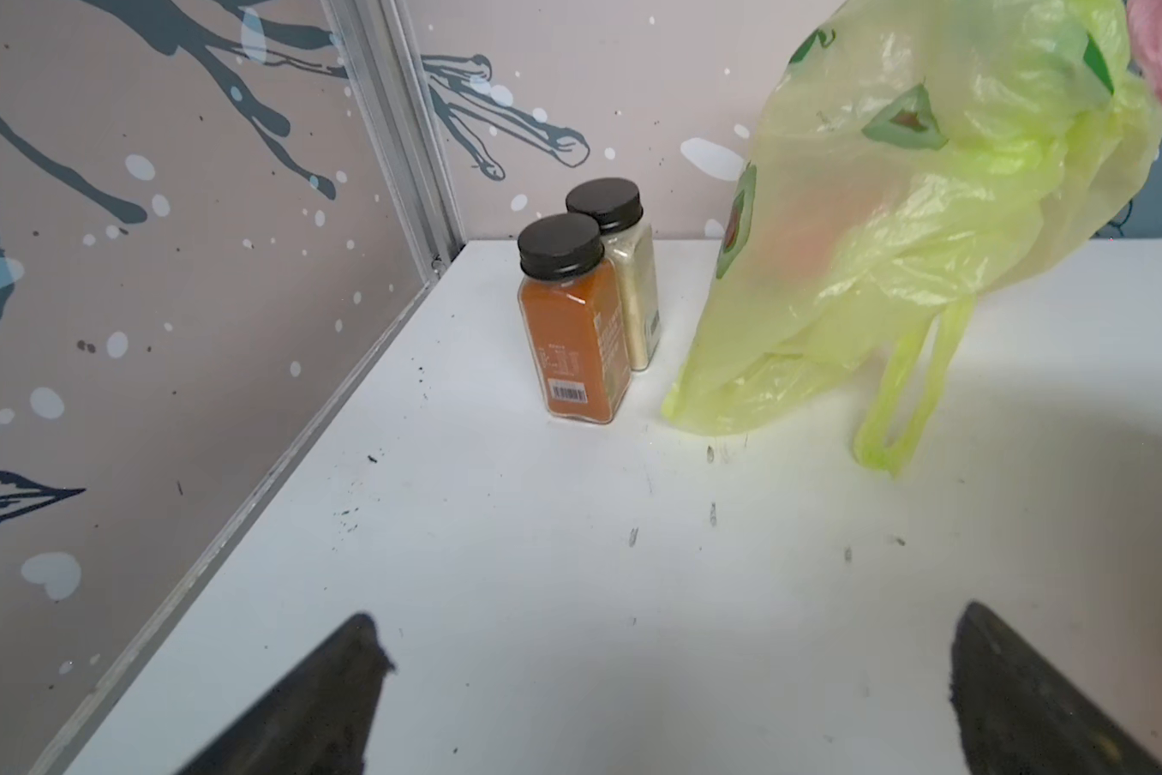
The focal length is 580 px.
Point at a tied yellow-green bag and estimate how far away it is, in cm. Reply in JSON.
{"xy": [933, 179], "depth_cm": 23.2}
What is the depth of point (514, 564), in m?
0.271
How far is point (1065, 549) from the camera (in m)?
0.253
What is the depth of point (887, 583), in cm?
24.9
